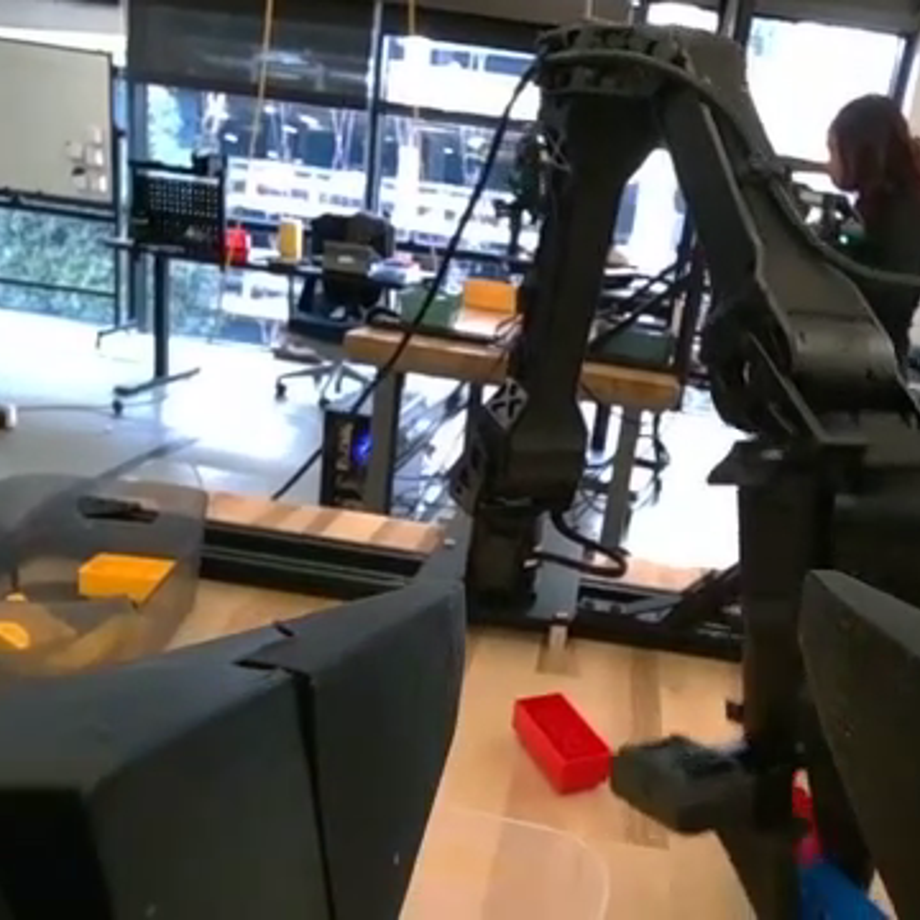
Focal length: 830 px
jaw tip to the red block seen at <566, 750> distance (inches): 15.5
